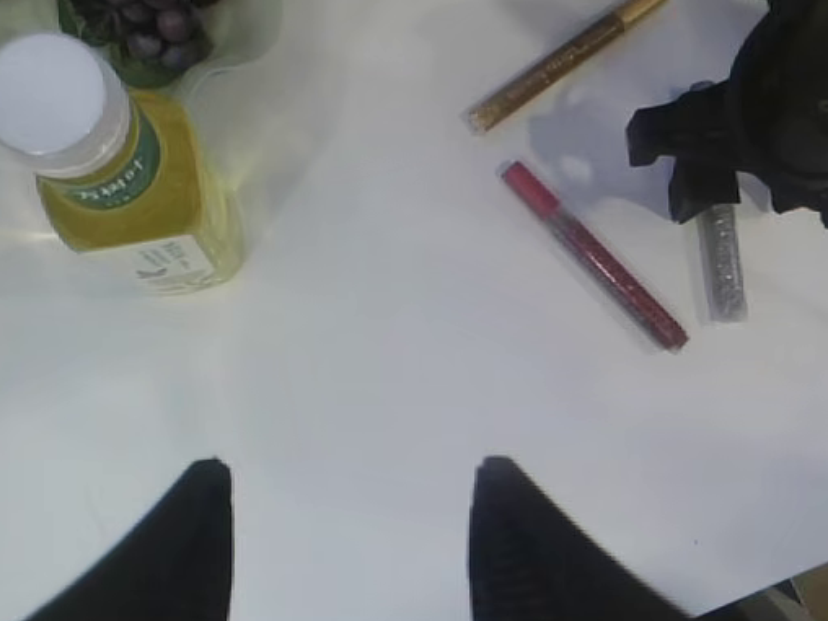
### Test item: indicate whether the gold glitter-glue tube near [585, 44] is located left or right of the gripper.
right

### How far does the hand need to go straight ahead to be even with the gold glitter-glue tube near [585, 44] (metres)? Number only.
0.358

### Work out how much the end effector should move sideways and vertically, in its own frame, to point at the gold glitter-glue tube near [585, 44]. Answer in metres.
0.129 to the right / 0.046 up

